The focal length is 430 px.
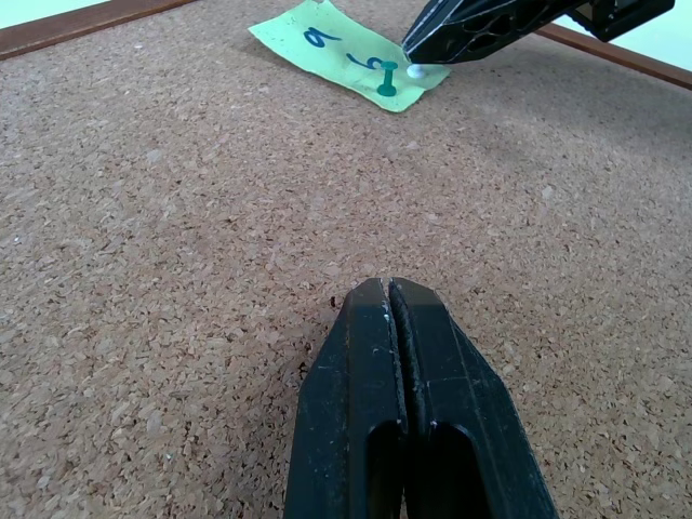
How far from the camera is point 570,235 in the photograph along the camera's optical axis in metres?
0.139

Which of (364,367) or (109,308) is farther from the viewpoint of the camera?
(109,308)

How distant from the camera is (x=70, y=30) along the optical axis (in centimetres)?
17.3

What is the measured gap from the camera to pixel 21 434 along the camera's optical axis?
0.082 meters

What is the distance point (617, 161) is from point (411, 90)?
0.089 meters

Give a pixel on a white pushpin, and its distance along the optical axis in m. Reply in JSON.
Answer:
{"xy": [413, 71], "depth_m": 0.188}

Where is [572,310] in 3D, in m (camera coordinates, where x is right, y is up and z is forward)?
(0.064, -0.014, 0.120)

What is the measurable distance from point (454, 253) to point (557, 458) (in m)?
0.059

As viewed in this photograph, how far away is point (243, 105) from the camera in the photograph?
0.516 ft

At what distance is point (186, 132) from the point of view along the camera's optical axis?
0.469 feet

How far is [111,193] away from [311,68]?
0.099m

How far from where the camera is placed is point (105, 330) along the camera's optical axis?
97mm

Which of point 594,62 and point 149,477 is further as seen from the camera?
point 594,62

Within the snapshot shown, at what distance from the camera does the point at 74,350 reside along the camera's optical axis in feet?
0.305

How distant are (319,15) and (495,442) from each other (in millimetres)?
206

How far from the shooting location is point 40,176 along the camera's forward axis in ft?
0.402

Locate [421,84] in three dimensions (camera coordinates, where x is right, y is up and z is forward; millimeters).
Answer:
(33, 76, 183)

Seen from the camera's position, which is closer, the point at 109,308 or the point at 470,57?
the point at 109,308
